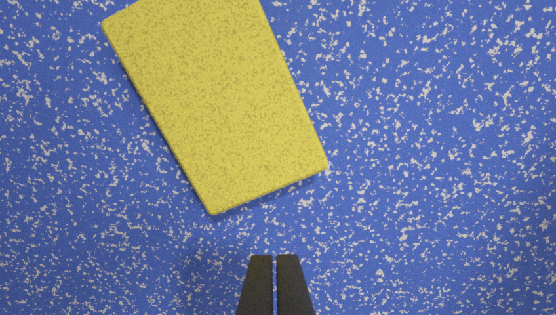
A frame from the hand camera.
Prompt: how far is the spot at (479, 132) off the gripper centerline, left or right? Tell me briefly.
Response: I'd say 0.119 m to the right.

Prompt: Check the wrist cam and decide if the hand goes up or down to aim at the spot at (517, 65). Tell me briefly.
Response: Up, toward the spot at (517, 65).

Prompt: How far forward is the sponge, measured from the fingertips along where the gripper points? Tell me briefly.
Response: 0.068 m forward.

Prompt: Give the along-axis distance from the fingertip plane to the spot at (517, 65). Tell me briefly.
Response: It's 0.089 m.

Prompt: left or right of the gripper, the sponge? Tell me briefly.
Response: From what I can see, left.

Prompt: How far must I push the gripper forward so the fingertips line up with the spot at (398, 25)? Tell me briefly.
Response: 0.092 m.

